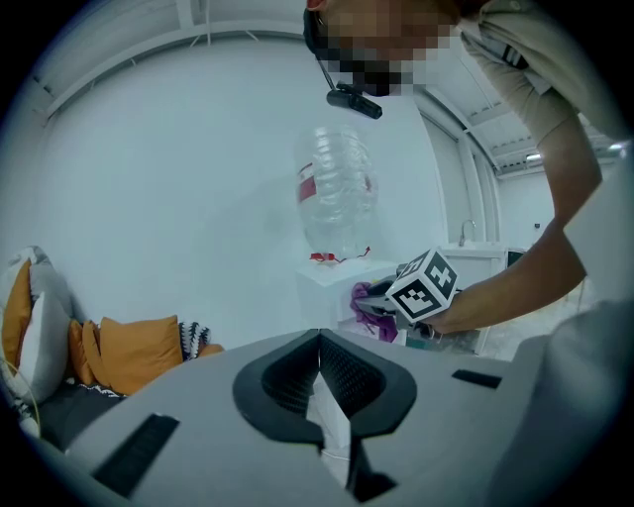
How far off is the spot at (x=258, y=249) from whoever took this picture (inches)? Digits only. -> 25.2
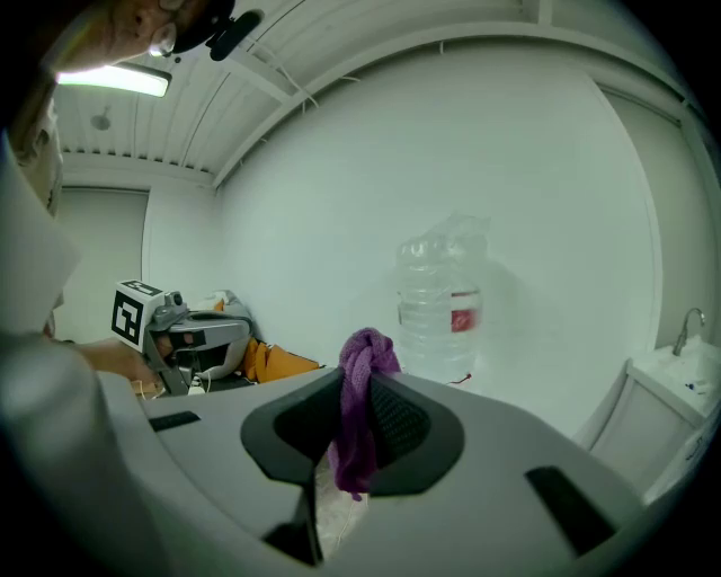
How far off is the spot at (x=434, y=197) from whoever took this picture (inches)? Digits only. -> 28.0
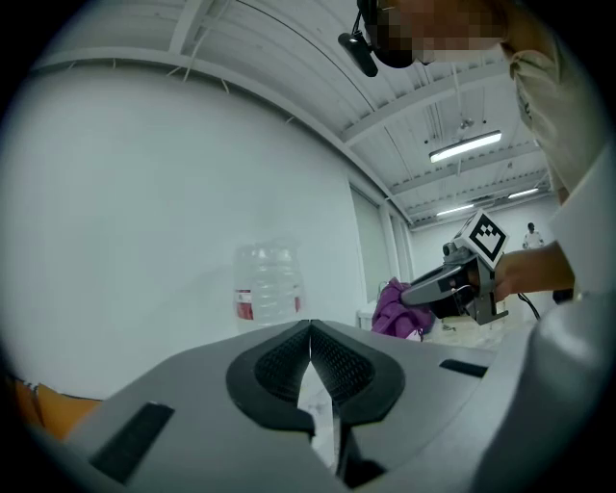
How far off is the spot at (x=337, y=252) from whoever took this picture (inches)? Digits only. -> 52.2
